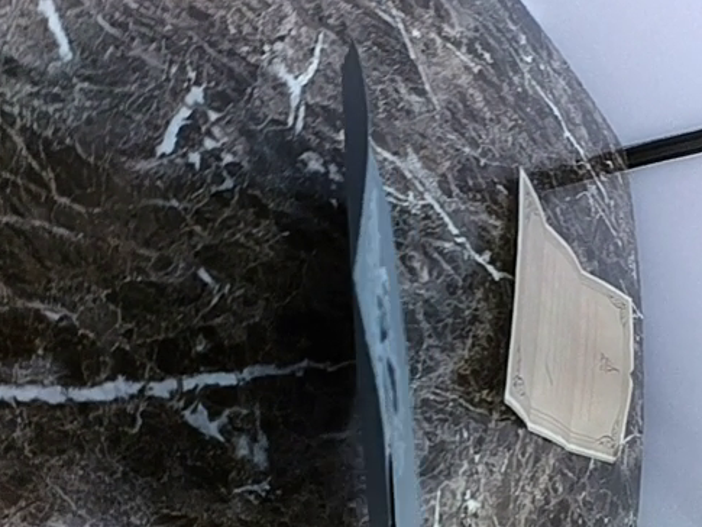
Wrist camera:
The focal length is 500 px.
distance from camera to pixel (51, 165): 6.0 in.
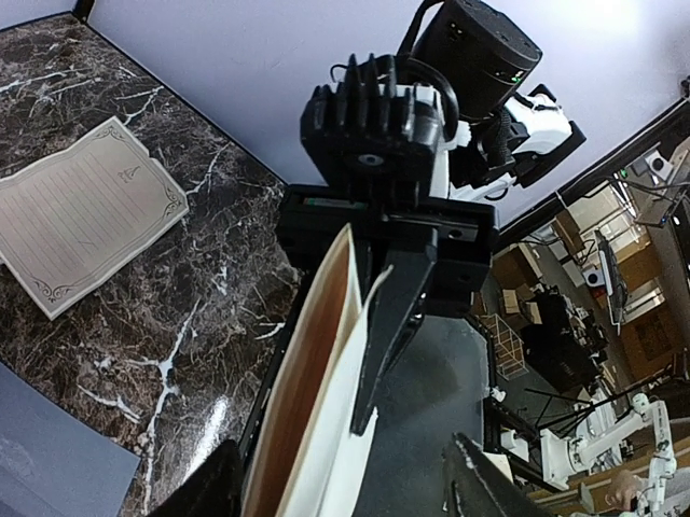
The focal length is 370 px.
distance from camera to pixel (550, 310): 124.0 in.
